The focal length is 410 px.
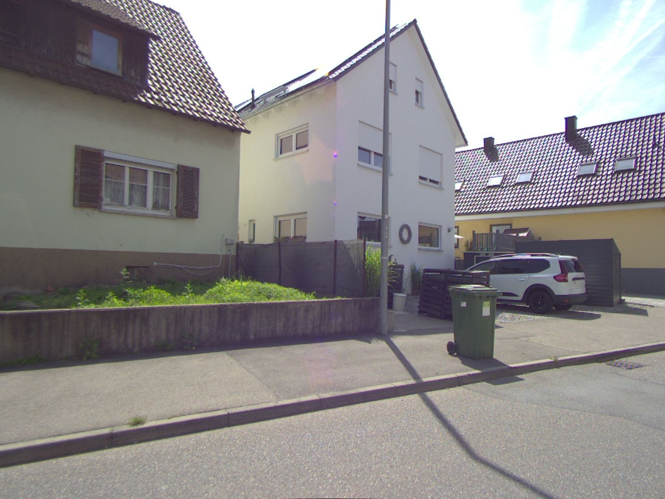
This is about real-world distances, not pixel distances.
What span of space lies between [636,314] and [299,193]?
10.2 meters

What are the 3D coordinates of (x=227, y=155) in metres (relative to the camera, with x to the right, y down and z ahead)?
(-3.03, -2.61, 11.86)

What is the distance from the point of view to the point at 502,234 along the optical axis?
56.5 feet

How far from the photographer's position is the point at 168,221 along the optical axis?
34.8ft

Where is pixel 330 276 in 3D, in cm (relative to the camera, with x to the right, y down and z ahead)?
(-6, 58, 912)

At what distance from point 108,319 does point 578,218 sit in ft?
65.7

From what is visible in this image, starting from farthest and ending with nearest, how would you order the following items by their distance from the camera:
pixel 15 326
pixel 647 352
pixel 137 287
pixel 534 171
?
pixel 534 171 > pixel 137 287 > pixel 647 352 > pixel 15 326

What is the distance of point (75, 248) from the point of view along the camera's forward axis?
9.13 metres

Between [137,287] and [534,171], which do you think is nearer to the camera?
[137,287]

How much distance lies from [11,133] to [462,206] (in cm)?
1977

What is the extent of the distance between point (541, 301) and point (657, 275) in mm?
9590

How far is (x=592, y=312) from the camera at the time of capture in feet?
36.8

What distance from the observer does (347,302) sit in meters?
7.97

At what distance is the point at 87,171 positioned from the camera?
9.32 metres

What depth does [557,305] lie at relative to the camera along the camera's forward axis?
1261 centimetres

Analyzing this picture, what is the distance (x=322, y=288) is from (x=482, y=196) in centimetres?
1597

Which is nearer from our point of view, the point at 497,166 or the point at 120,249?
the point at 120,249

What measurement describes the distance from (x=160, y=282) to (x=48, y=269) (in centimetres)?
232

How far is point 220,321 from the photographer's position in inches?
268

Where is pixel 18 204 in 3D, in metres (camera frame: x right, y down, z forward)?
(-6.45, -0.88, 8.43)

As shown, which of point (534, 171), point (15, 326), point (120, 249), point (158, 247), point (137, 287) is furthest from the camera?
point (534, 171)

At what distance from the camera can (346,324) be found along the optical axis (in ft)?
26.3

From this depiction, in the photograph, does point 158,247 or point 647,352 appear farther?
point 158,247
